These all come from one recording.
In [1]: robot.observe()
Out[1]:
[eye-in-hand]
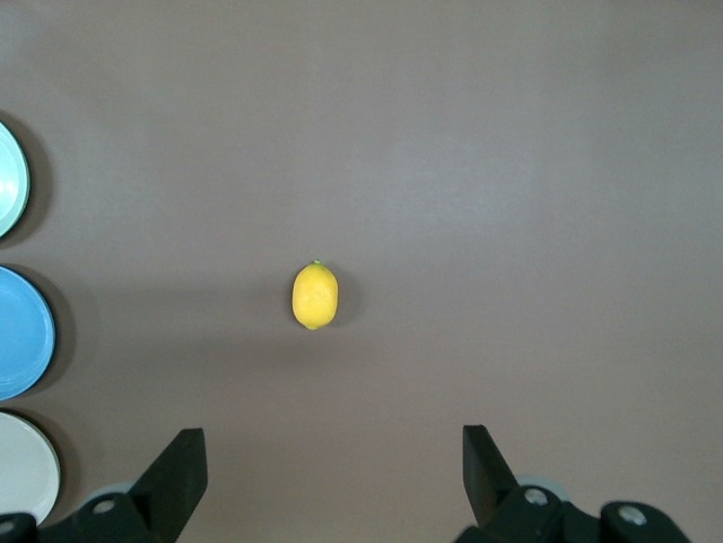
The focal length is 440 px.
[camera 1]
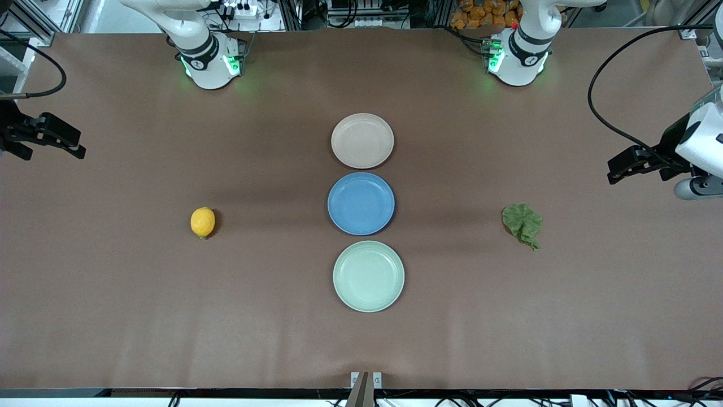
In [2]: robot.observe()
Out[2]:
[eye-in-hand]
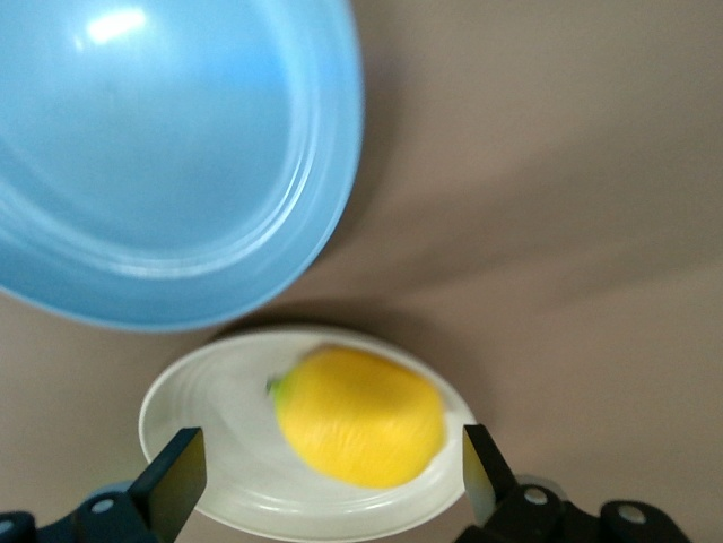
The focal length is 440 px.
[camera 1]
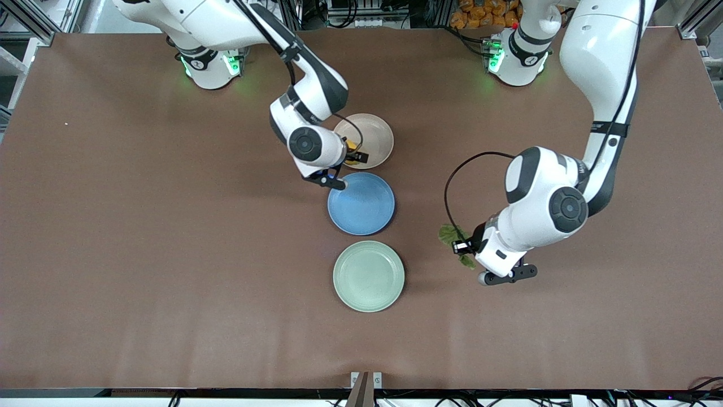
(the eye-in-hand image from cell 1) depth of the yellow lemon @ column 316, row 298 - 577 mm.
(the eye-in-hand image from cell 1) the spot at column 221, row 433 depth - 648 mm.
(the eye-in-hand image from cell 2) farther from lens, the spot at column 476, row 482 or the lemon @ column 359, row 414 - The lemon @ column 359, row 414.
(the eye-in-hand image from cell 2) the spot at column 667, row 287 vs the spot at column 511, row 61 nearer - The spot at column 511, row 61.
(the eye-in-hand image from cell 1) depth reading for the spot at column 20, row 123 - 607 mm.
